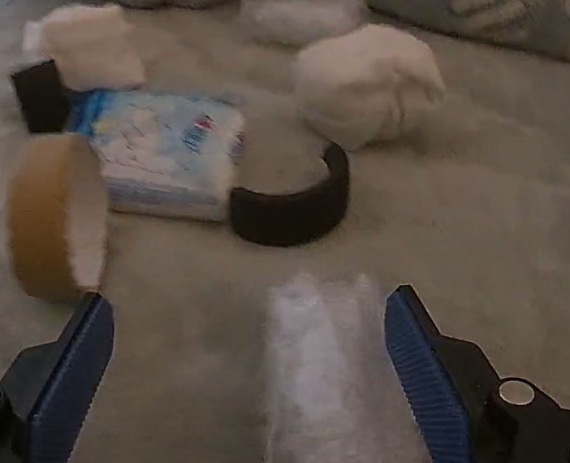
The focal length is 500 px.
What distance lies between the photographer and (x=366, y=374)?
0.123 metres

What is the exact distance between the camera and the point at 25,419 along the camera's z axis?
0.067m

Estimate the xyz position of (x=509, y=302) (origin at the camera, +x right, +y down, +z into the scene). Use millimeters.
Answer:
(77, 26, 158)

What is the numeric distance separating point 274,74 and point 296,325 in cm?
14.8

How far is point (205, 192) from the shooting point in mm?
175

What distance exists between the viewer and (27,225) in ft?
0.413

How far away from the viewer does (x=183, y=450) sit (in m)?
0.124

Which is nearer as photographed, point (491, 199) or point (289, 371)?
point (289, 371)

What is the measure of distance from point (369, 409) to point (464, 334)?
4.8 centimetres

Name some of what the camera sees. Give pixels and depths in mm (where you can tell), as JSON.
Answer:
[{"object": "brown cardboard ring", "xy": [54, 217]}, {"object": "clear wrapper", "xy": [332, 390]}, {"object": "black band", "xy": [298, 207]}, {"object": "blue-and-white tissue pack", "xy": [170, 146], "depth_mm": 183}]

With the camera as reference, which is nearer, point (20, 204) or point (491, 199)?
point (20, 204)

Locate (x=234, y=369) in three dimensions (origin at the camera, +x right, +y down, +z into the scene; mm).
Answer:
(-14, 40, 142)

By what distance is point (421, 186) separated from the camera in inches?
7.71

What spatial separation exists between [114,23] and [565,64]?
26.4 cm

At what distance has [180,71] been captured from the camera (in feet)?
0.807

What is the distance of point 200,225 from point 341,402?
85 mm

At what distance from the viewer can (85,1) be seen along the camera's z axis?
0.978ft

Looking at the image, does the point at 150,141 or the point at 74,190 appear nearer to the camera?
the point at 74,190
